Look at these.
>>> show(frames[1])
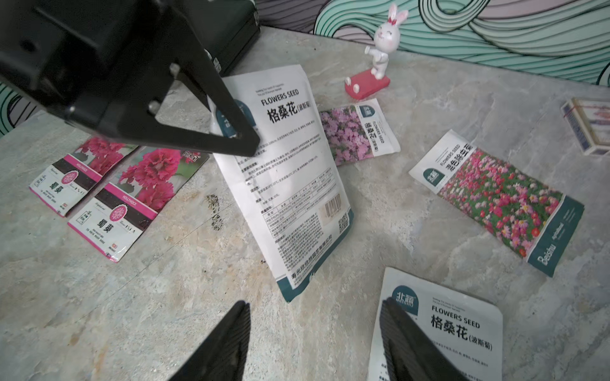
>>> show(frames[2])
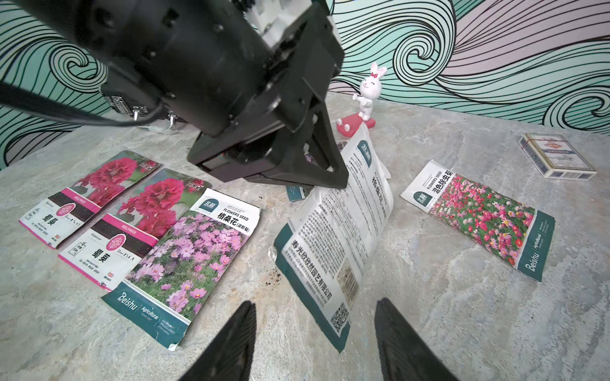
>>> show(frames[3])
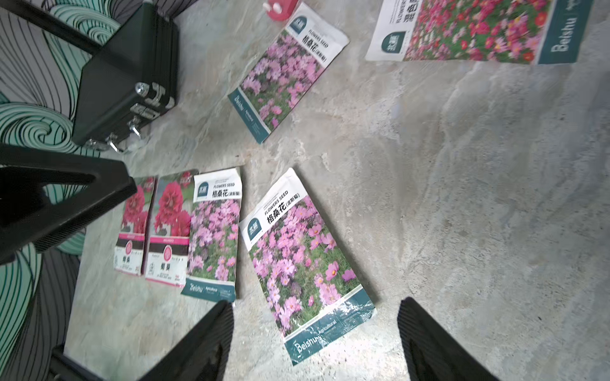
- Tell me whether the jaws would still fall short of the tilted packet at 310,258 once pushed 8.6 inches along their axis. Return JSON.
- {"answer": false}
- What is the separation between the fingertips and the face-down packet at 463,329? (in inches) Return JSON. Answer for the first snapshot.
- {"answer_in": 8.1}
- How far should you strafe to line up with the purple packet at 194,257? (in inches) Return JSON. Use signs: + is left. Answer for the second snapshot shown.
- {"left_in": 5.9}
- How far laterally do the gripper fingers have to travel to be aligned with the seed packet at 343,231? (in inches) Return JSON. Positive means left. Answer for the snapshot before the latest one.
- {"left_in": -1.0}
